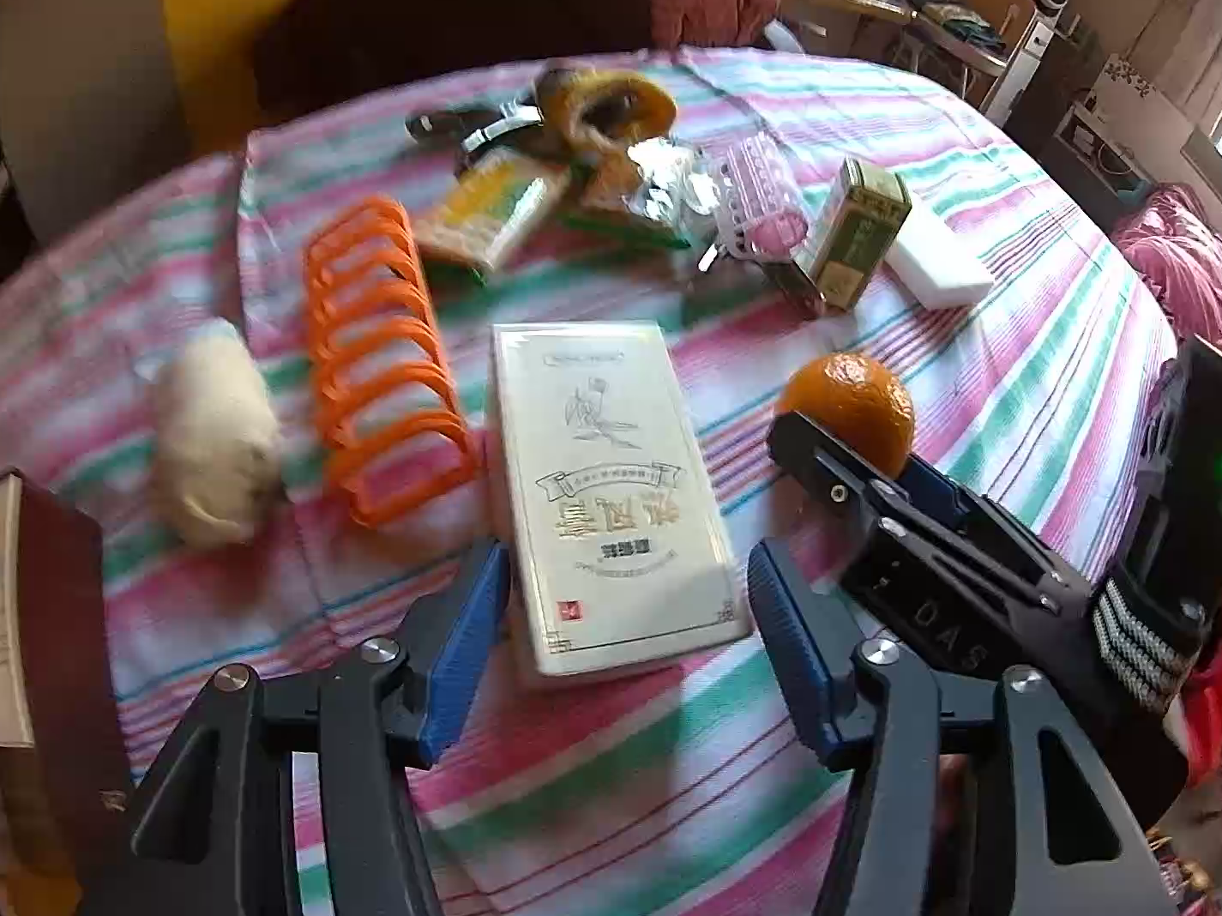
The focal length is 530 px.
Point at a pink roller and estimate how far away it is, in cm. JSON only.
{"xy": [765, 210], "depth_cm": 21.7}
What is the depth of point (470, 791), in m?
0.120
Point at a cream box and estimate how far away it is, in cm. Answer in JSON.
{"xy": [613, 495], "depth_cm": 11.7}
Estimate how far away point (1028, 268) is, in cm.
33.1
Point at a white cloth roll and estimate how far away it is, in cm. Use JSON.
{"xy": [210, 436], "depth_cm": 12.7}
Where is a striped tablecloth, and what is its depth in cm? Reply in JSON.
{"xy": [1025, 358], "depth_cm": 26.5}
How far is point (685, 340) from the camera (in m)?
0.226
